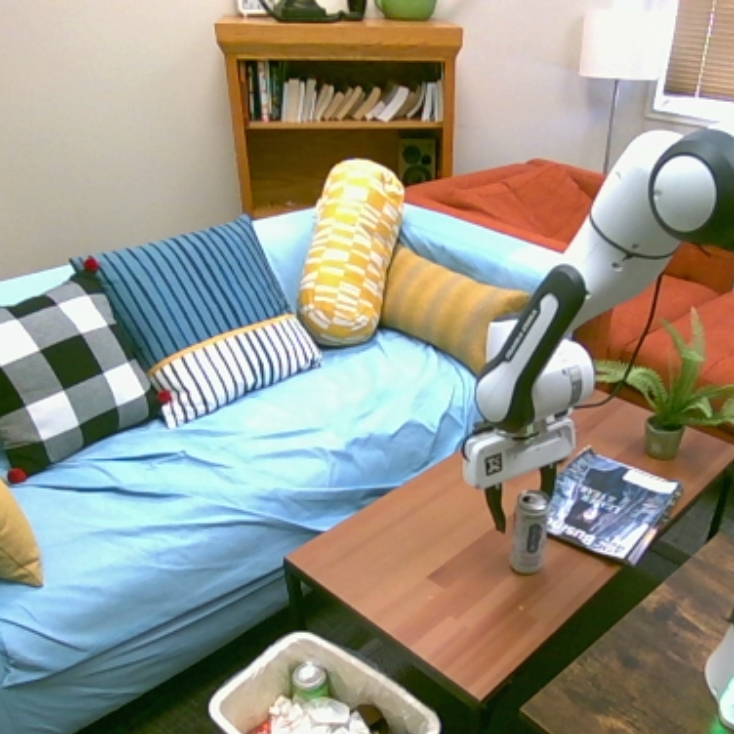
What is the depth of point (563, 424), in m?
1.22
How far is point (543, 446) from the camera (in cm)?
122.4
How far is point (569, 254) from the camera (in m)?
0.92
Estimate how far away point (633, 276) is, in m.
0.89
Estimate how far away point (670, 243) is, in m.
0.86
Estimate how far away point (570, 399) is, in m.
1.06
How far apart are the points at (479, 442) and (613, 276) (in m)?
0.36
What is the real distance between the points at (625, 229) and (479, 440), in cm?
41.5
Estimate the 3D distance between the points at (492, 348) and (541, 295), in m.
0.20
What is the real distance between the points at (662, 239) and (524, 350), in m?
0.21
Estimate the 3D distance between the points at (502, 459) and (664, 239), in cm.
44.1
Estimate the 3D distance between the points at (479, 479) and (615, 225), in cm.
45.1
